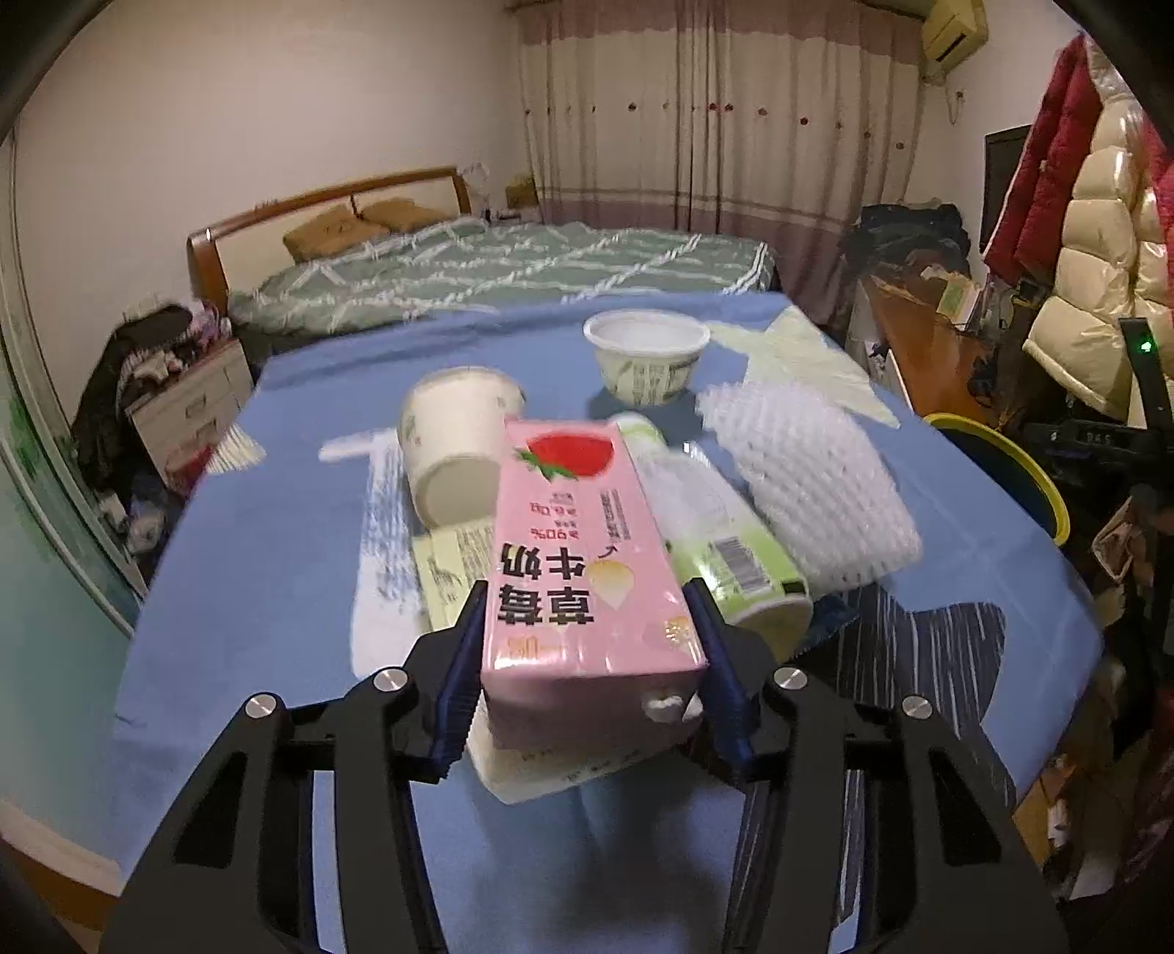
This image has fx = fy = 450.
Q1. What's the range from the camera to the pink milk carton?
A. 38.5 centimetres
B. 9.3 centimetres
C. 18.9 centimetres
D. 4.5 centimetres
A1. B

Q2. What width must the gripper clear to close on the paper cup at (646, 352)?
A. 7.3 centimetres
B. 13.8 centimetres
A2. A

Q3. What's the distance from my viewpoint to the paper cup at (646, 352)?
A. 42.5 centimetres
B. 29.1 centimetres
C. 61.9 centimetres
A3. B

